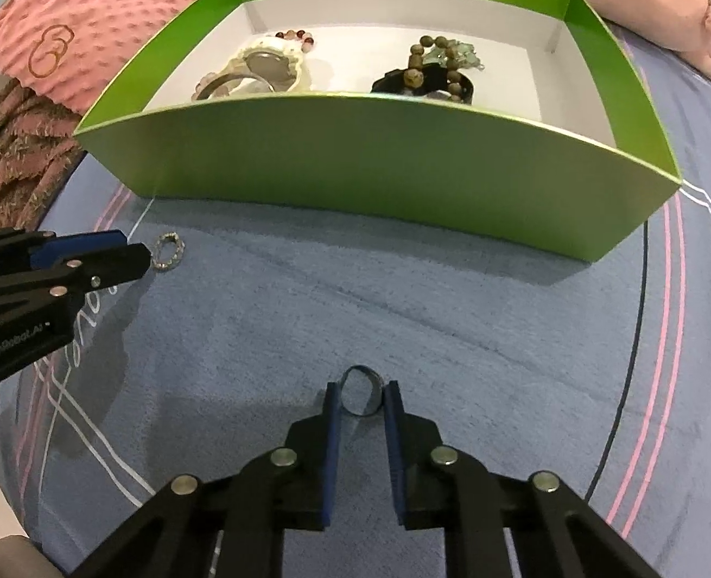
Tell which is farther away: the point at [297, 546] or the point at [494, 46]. The point at [494, 46]
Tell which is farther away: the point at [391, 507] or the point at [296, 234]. The point at [296, 234]
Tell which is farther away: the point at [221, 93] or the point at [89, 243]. The point at [221, 93]
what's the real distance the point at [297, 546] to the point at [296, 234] 0.145 m
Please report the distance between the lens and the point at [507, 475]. 0.112 m
